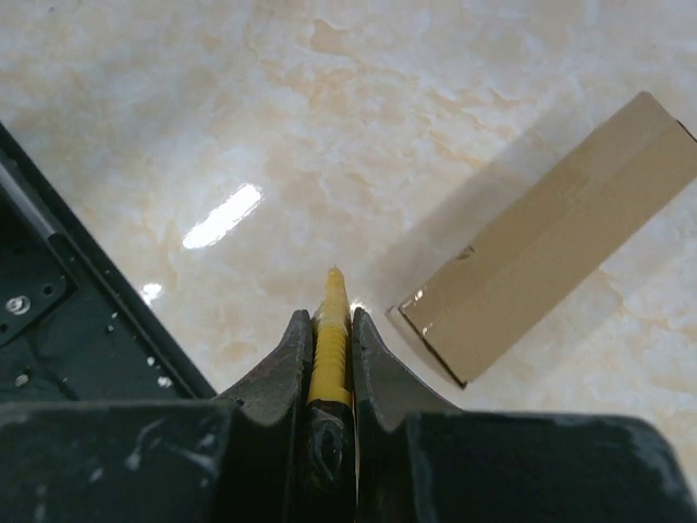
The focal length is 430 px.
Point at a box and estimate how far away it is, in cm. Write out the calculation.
Location: (530, 256)
Opposite edges: (430, 348), (679, 123)
Apparent size = √((679 - 430)² + (348 - 123)²) = 336 px
Physical size ≈ 17.9 cm
Distance from the camera = focal length · physical size / apparent size = 430 · 17.9 / 336 = 22.9 cm
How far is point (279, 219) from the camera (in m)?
0.321
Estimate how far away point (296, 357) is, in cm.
10.1
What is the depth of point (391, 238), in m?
0.314
